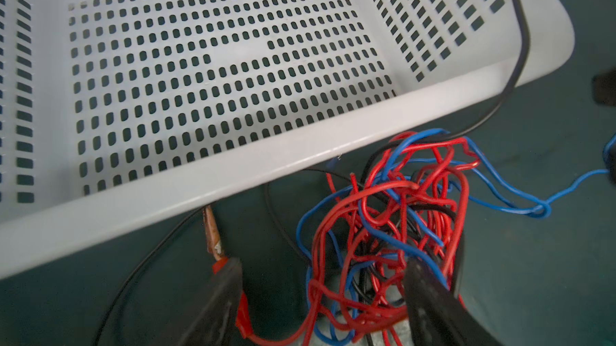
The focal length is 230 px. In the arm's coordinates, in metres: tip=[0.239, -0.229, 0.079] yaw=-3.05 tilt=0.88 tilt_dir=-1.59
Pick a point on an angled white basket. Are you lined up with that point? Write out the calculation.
Angled white basket: pixel (174, 54)
Going straight down, the gripper lands at: (305, 264)
Gap right in the picture ≈ -0.116 m
Gap up in the picture ≈ 0.152 m
Picture right, in the arm's axes = (cos(yaw), sin(yaw)) = (cos(-3.05), sin(-3.05)) = (-0.996, -0.091)
Picture up, in the arm's axes = (-sin(yaw), cos(yaw)) = (0.091, -0.996)
Move = gap right · picture right + gap up · picture up = -0.116 · (-0.996, -0.091) + 0.152 · (0.091, -0.996) = (0.129, -0.141) m
Goal = tip + move = (0.239, -0.229) + (0.129, -0.141) = (0.368, -0.370) m
Length of the move = √(0.129² + (-0.141)²) = 0.191 m
Lined up (within 0.02 m)? 0.191 ≥ 0.02, so no
